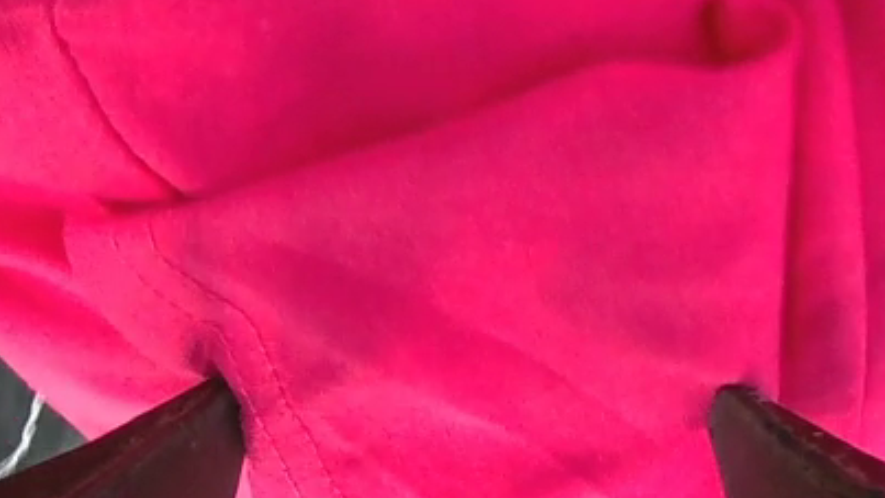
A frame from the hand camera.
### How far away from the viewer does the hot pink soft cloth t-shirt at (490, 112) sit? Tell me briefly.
Around 118 millimetres.

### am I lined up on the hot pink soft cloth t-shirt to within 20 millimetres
Nope

